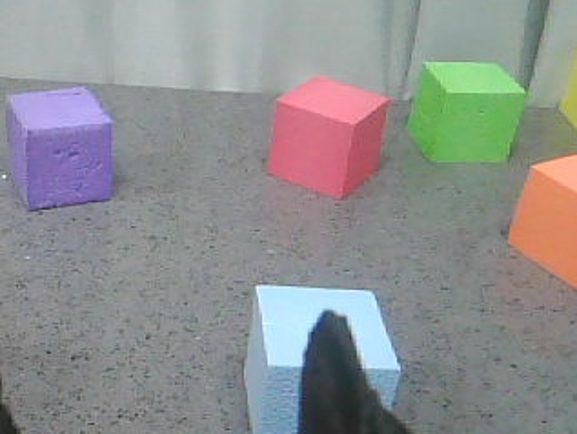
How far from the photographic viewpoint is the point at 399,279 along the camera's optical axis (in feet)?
1.87

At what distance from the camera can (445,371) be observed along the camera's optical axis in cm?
50.0

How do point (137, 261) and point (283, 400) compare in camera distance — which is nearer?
point (283, 400)

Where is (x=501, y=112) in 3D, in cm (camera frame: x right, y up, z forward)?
(15.9, 7.9, 70.5)

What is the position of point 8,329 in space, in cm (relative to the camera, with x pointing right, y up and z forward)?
(-15.4, -6.2, 47.7)

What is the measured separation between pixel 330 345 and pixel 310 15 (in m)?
0.68

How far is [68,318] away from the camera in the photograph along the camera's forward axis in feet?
1.61

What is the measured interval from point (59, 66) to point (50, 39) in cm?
2.6

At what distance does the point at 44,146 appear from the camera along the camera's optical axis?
56.4 centimetres

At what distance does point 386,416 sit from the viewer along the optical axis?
10.4 centimetres

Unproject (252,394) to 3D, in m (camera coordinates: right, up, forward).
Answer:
(-0.018, -0.088, 0.441)

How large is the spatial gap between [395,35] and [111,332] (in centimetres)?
41.9

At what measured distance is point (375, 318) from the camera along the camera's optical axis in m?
0.43

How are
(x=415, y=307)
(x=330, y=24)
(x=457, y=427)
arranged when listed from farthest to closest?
(x=330, y=24) > (x=415, y=307) > (x=457, y=427)

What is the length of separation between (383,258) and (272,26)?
275 millimetres

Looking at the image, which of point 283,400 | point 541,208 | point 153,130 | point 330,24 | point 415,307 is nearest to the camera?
point 283,400

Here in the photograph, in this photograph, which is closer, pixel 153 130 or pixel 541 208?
pixel 541 208

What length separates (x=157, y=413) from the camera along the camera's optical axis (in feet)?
1.44

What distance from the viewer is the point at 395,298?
553mm

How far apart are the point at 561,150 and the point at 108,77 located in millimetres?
384

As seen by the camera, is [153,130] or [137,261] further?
[153,130]

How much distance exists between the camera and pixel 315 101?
2.109ft

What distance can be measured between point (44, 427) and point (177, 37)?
0.43 m
